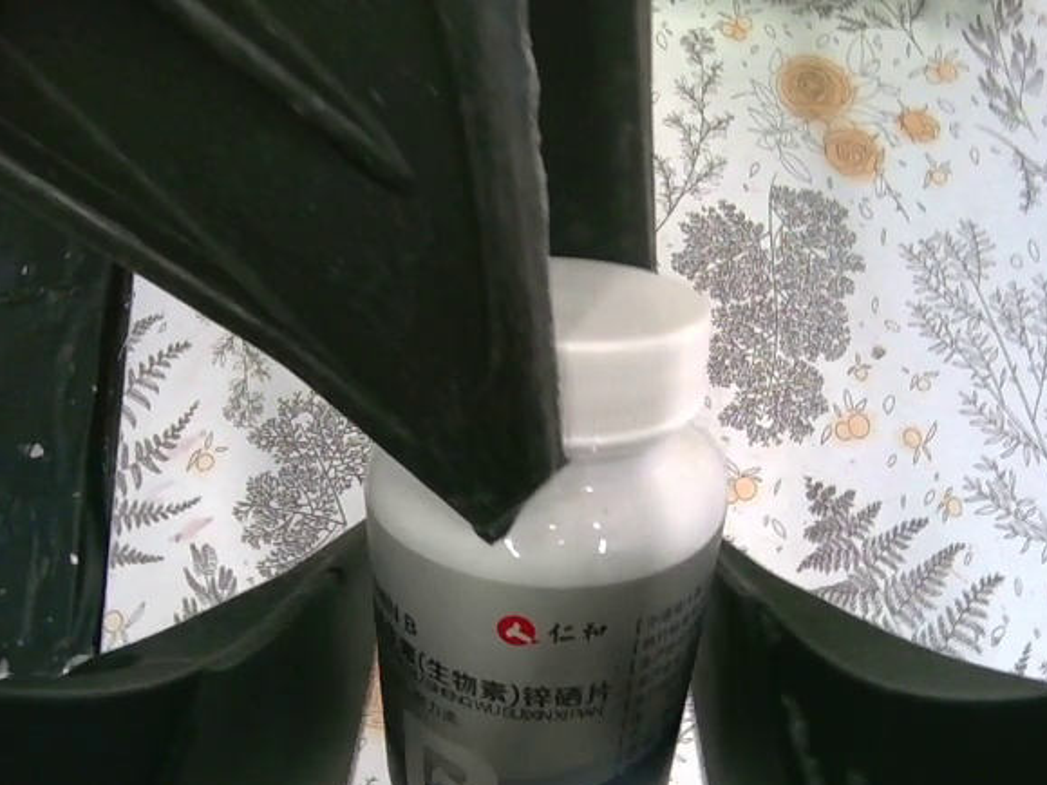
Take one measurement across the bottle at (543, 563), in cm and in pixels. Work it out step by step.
Real size ≈ 4.3 cm
Edges: (373, 563), (713, 563)
Size in the image = 713 - 373 = 340 px
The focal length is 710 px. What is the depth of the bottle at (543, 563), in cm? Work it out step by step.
Depth = focal length × real size / size in the image = 710 × 4.3 / 340 = 9.0 cm
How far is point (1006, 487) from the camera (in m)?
0.306
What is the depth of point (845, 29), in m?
0.367
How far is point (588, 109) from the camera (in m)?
0.098
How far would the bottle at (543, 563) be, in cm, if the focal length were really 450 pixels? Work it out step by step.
Depth = focal length × real size / size in the image = 450 × 4.3 / 340 = 5.7 cm
